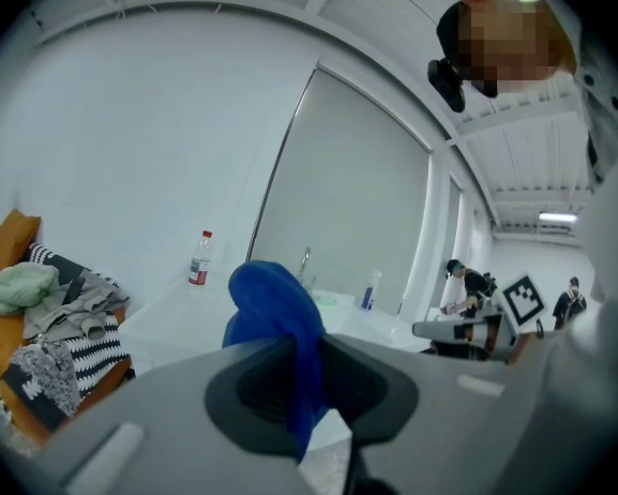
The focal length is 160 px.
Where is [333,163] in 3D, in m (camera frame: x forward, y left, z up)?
(1.049, -0.173, 0.584)

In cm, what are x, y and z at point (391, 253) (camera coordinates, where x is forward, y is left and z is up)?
(133.7, -72.4, -4.8)

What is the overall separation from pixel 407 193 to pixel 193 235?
1685mm

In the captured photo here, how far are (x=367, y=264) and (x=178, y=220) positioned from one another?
1.26 meters

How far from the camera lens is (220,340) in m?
0.28

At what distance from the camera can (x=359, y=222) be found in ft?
3.83

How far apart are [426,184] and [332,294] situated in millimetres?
1615

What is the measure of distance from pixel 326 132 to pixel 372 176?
483mm

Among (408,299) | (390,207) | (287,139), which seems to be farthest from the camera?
(408,299)

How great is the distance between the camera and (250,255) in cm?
90.0

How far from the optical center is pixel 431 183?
4.881 ft

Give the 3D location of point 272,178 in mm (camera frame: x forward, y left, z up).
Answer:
(907, 214, 413)

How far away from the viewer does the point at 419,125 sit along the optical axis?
1267 mm

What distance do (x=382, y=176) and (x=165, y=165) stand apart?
4.762ft

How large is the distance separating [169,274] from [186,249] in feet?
0.49

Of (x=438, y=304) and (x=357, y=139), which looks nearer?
(x=357, y=139)

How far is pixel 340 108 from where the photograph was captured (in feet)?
3.40

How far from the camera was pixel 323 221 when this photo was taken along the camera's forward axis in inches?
41.66

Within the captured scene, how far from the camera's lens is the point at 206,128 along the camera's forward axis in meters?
0.59

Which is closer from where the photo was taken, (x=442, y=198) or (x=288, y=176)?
(x=288, y=176)

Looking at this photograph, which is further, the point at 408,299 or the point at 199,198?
the point at 408,299

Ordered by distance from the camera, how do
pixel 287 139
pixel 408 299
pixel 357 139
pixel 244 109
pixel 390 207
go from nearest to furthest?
pixel 244 109 < pixel 287 139 < pixel 357 139 < pixel 390 207 < pixel 408 299

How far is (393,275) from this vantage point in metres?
1.39
